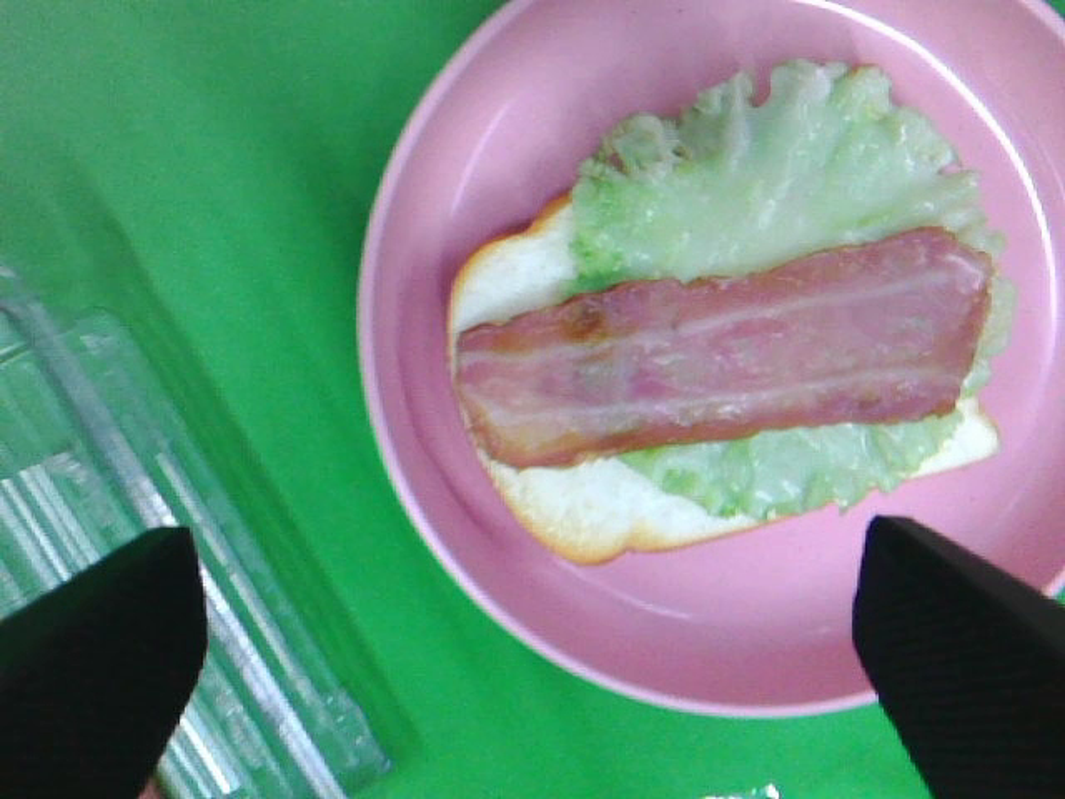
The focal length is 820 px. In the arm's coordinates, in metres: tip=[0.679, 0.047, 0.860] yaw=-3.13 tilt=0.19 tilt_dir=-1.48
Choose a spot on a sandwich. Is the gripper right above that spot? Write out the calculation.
Sandwich: pixel (741, 333)
Spot straight below the gripper: (527, 417)
Error right in the picture ~ 0.054 m
Error up in the picture ~ 0.023 m
Picture right, in the arm's axes = (cos(yaw), sin(yaw)) = (cos(-3.13), sin(-3.13)) = (-1.000, -0.012)
Picture up, in the arm's axes = (-sin(yaw), cos(yaw)) = (0.012, -1.000)
Move = error right * picture right + error up * picture up = 0.054 * (-1.000, -0.012) + 0.023 * (0.012, -1.000) = (-0.054, -0.024) m
New position = tip + move = (0.679, 0.047) + (-0.054, -0.024) = (0.625, 0.023) m
Length of the move = sqrt((-0.054)**2 + (-0.024)**2) = 0.059 m
Lined up (within 0.02 m)? 0.059 >= 0.02, so no
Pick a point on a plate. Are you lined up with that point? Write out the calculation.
Plate: pixel (729, 625)
Spot straight below the gripper: (527, 417)
Error right in the picture ~ 0.062 m
Error up in the picture ~ -0.067 m
Picture right, in the arm's axes = (cos(yaw), sin(yaw)) = (cos(-3.13), sin(-3.13)) = (-1.000, -0.012)
Picture up, in the arm's axes = (-sin(yaw), cos(yaw)) = (0.012, -1.000)
Move = error right * picture right + error up * picture up = 0.062 * (-1.000, -0.012) + (-0.067) * (0.012, -1.000) = (-0.063, 0.066) m
New position = tip + move = (0.679, 0.047) + (-0.063, 0.066) = (0.616, 0.113) m
Length of the move = sqrt((-0.063)**2 + 0.066**2) = 0.091 m
Lined up (within 0.02 m)? 0.091 >= 0.02, so no
